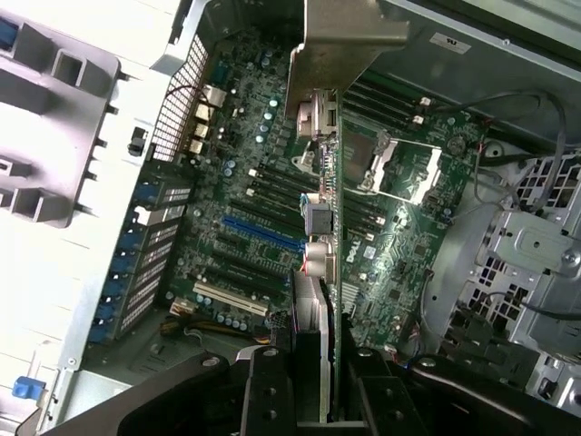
Operator: If I'm looking through this camera, how far away is the surface at column 414, row 322? Report lengths in metres.
Robot: 0.419
Operator: If I'm looking through this camera, how far away is the surface at column 179, row 313? Report lengths in metres.
Robot: 0.379
Operator: If I'm looking through this camera, how far away is the green motherboard at column 408, row 248? Report lengths in metres.
Robot: 0.410
Operator: If I'm looking through this camera, how far away is the surface at column 222, row 277? Report lengths in metres.
Robot: 0.405
Operator: If I'm looking through this camera, how far away is the surface at column 276, row 117? Report lengths in metres.
Robot: 0.391
Operator: If I'm looking through this camera, how far away is the surface at column 484, row 84? Report lengths in metres.
Robot: 0.325
Operator: quick q: the surface at column 62, row 73 under 0.5 metres from the cam? (yes/no)
Robot: Yes.
